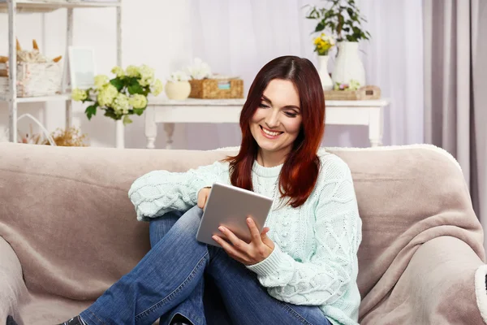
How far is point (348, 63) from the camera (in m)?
3.60
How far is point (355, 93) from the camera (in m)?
3.46
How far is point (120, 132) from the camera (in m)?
3.71
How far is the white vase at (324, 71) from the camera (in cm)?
362.5
